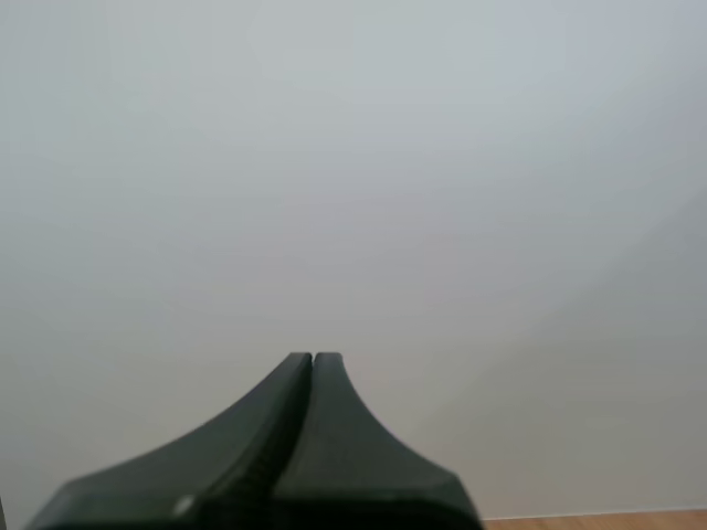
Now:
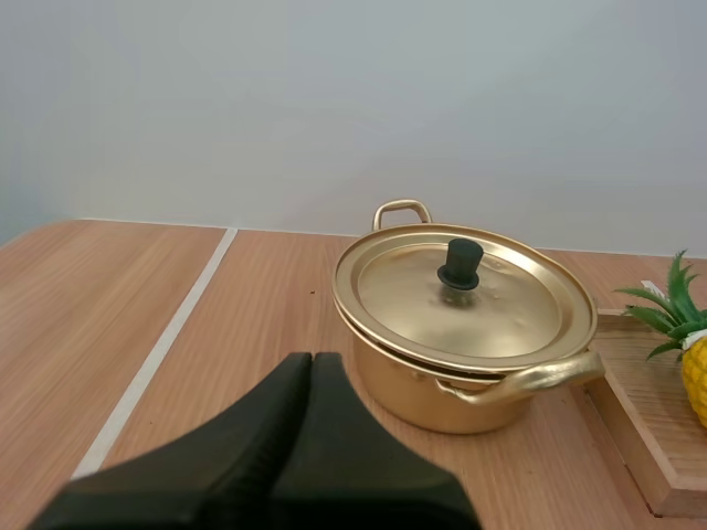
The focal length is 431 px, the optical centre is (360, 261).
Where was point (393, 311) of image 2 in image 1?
out of view
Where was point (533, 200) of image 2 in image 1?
[523, 450]
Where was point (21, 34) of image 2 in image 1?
[109, 377]
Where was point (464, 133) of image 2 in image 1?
[451, 405]
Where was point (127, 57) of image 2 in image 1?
[184, 383]
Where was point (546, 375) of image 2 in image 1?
out of view
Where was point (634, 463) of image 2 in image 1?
out of view
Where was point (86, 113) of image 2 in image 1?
[148, 425]
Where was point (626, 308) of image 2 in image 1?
out of view
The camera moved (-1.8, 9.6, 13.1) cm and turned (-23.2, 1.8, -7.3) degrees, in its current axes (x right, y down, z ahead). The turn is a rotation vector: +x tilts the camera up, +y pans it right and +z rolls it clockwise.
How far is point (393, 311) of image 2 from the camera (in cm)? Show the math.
In image 1: out of view, so can't triangulate
Depth by eye ~ 26.3 cm
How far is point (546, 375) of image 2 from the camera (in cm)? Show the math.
In image 1: out of view, so can't triangulate
Depth by eye ~ 19.8 cm
